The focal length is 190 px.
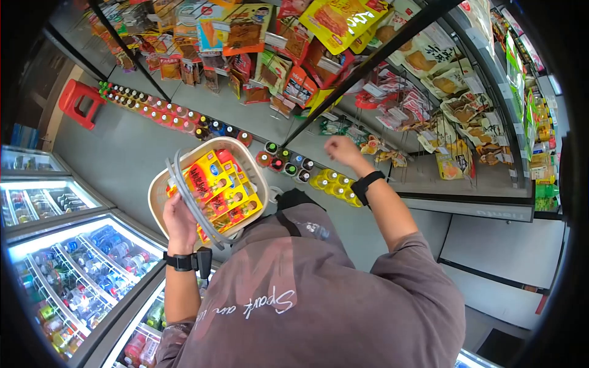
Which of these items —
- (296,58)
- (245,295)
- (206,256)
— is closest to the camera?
(245,295)

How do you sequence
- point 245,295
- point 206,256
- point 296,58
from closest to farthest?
point 245,295, point 206,256, point 296,58

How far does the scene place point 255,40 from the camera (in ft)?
1.97

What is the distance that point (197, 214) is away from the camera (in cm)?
41.0

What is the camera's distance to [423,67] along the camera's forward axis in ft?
1.39

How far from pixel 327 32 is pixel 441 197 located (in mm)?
1156

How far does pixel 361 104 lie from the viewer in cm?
75.8

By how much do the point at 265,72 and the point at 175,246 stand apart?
87.5 centimetres

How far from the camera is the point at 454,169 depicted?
82.5 cm

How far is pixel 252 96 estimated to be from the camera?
3.820 ft

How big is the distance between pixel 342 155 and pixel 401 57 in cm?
39.0

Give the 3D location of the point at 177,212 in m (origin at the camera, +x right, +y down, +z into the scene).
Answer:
(-0.231, 0.069, 0.343)

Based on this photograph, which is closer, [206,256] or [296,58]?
[206,256]

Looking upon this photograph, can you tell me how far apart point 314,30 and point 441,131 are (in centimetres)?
72.4

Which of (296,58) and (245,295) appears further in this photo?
(296,58)

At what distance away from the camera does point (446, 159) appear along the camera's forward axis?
0.83 meters

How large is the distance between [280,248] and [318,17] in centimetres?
59.0

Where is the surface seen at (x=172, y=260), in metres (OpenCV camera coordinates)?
(-0.235, 0.164, 0.305)

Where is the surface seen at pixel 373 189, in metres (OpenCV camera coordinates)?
(0.200, 0.022, 0.409)

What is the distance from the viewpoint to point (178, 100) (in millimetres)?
1115

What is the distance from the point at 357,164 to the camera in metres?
0.44

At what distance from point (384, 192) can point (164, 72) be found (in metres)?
1.53
